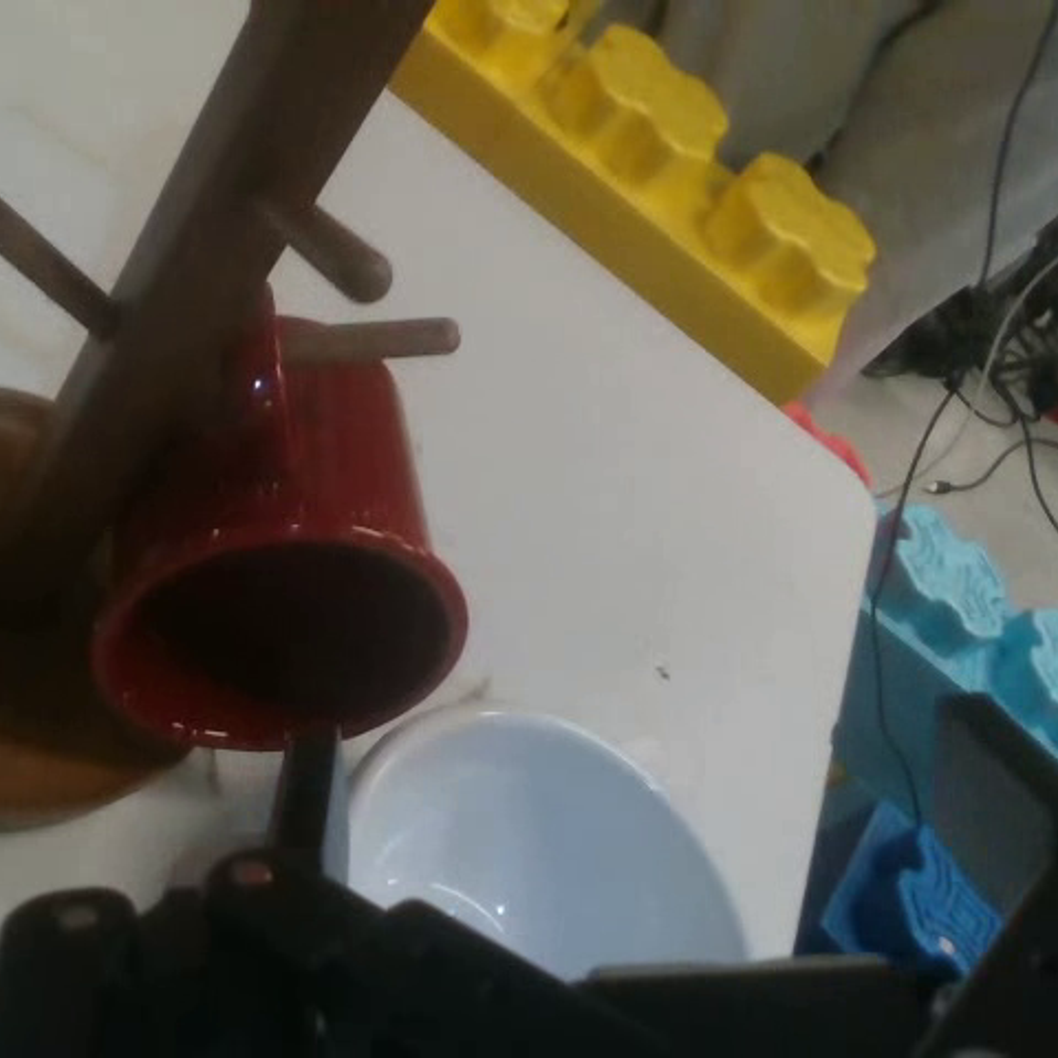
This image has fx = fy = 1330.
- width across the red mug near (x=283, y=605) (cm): 9.4
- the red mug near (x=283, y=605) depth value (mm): 402
